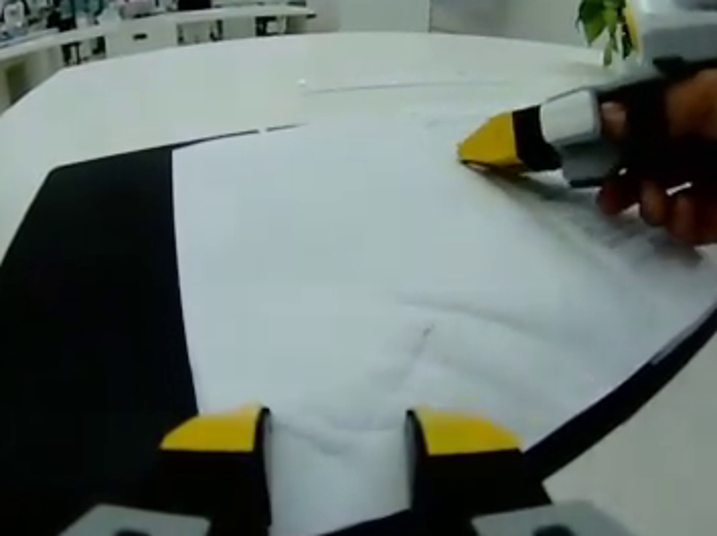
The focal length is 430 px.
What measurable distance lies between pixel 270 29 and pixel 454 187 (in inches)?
184.34

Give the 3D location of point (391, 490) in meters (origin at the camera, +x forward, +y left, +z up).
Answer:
(0.107, -0.010, -0.062)

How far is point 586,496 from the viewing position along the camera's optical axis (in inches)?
4.05

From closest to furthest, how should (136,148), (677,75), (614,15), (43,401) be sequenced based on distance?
(43,401) < (677,75) < (136,148) < (614,15)

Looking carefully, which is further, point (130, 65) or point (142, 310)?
point (130, 65)

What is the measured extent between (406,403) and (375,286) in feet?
0.191

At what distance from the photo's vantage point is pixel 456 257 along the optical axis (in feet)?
0.624

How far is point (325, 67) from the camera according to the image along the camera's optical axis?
569 millimetres

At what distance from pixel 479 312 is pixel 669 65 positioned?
0.497 feet

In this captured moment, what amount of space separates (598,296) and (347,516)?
0.135 meters

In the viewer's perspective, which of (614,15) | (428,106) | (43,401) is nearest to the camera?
(43,401)

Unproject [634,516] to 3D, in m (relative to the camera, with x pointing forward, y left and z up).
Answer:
(0.094, -0.085, -0.080)

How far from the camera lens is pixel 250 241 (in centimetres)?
20.2

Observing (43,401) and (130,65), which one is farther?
(130,65)

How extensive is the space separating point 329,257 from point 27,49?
251.2 centimetres

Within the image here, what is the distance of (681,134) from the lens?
151 mm

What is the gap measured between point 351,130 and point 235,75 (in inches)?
12.26

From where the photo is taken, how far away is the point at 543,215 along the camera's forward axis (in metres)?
0.218

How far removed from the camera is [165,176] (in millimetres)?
264

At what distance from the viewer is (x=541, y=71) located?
0.665 meters

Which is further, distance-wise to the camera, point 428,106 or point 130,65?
point 130,65

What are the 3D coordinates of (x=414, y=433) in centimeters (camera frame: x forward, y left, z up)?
(10.5, -1.5, -4.3)

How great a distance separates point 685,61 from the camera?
0.142m
